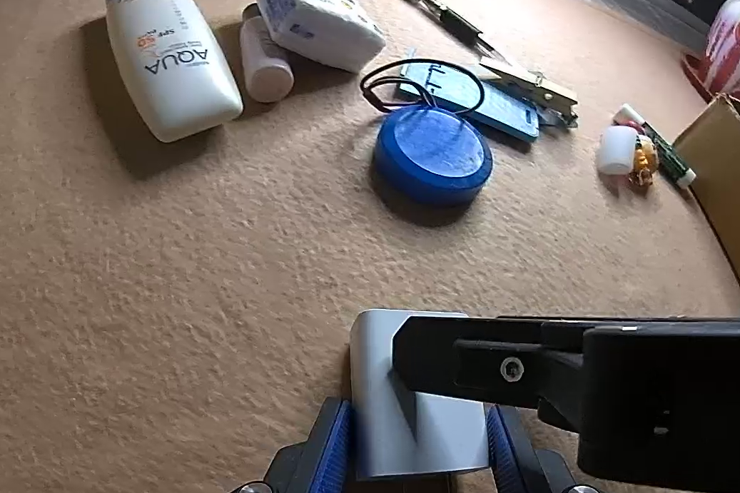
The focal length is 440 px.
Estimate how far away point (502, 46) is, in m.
0.26
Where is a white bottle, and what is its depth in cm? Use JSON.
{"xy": [170, 58], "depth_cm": 13.6}
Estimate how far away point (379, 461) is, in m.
0.10
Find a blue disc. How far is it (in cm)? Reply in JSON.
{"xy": [432, 155], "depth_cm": 17.0}
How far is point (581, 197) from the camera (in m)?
0.21
